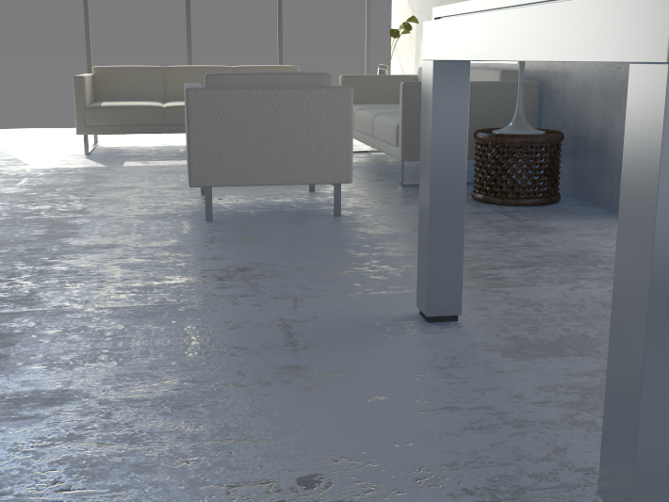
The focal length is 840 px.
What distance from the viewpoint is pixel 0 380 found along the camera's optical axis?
1.91 metres

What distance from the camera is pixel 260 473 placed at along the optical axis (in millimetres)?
1494

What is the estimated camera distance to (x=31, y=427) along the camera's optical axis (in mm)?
1672

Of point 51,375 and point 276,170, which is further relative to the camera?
point 276,170

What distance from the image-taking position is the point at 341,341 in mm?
2184

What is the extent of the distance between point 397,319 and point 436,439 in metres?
0.75

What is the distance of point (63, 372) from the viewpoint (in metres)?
1.96

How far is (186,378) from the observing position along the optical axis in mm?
1931

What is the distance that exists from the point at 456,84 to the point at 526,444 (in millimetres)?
997

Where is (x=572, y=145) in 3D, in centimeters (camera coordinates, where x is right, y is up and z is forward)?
(126, 56, 444)

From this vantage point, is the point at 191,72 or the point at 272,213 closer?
the point at 272,213

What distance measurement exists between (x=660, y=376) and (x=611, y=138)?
301 centimetres

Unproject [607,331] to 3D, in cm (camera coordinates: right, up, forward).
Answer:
(73, -22, 227)

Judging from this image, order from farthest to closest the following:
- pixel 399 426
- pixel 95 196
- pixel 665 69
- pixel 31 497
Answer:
pixel 95 196 > pixel 399 426 > pixel 31 497 > pixel 665 69

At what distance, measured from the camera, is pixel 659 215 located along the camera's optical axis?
118 centimetres

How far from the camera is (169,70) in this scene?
685 cm

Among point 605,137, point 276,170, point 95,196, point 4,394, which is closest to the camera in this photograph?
point 4,394

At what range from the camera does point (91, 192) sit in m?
4.56

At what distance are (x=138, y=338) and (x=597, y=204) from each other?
2751 mm

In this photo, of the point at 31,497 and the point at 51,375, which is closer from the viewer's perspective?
the point at 31,497

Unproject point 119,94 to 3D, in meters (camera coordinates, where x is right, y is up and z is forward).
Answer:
(-1.77, 1.28, 6.81)

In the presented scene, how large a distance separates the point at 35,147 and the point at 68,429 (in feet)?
18.6

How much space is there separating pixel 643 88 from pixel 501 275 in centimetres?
168
